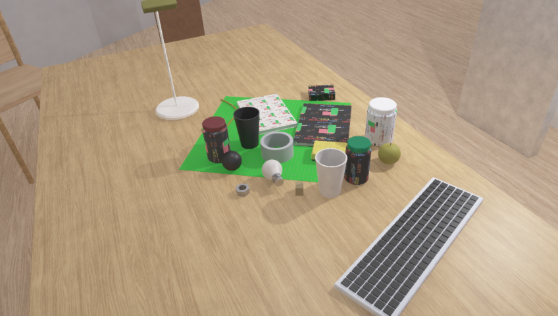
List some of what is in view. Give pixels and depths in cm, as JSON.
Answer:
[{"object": "box", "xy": [321, 93], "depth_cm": 142.6}, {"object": "bulb", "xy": [273, 172], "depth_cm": 105.5}, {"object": "jar", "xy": [358, 160], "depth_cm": 100.8}, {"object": "cup", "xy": [247, 126], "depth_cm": 115.9}]

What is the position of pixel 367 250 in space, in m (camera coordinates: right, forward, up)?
(0.190, 0.869, -0.199)

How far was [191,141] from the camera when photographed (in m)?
1.267

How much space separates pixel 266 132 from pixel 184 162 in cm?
27.4

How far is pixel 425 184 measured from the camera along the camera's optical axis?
3.455 feet

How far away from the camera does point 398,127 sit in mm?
1275

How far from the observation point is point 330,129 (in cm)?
126.0

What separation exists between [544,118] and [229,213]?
5.896 ft

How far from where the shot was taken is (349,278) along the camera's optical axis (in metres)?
0.810

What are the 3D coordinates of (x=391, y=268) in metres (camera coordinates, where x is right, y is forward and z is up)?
(0.230, 0.827, -0.227)

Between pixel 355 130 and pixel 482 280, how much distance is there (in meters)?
0.596

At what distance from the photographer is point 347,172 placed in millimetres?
1048

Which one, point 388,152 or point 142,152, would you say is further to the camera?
point 142,152

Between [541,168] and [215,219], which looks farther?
[541,168]

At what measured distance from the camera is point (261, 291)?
816 mm

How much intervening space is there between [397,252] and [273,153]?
439mm

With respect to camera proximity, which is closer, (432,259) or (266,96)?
(432,259)

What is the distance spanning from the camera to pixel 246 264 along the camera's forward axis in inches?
34.30
